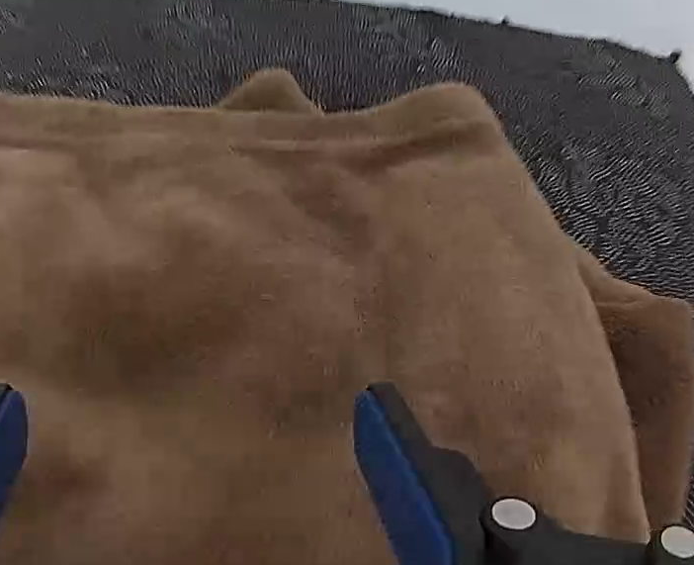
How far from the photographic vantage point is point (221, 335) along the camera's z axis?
173mm

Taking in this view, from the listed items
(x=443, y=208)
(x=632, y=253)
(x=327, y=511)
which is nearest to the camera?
(x=327, y=511)

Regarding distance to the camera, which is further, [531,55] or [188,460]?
[531,55]

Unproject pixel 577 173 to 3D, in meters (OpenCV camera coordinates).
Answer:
(0.128, -0.055, 0.315)

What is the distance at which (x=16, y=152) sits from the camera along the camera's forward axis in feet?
0.72

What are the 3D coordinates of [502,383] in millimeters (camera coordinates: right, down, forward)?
(43, 27, 161)

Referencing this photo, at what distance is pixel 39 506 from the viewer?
12.7 centimetres

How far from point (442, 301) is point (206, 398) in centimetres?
7.5

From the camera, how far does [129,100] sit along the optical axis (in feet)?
1.07

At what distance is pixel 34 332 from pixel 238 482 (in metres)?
0.08

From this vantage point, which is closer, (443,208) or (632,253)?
(443,208)

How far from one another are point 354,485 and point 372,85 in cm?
27.1

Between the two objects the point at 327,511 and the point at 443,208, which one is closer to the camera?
the point at 327,511

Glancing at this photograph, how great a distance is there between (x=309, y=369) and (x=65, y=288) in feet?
0.26

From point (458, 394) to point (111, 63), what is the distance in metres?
0.32

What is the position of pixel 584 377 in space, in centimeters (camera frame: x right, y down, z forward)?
(6.6, 2.6, 15.8)

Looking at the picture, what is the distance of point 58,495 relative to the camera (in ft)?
0.43

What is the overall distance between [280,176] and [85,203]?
0.07 meters

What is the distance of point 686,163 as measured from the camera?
341 millimetres

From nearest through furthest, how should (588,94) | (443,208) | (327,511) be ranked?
(327,511) → (443,208) → (588,94)

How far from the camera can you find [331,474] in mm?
149

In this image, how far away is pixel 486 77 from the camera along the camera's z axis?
383 mm

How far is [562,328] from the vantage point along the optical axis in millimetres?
170
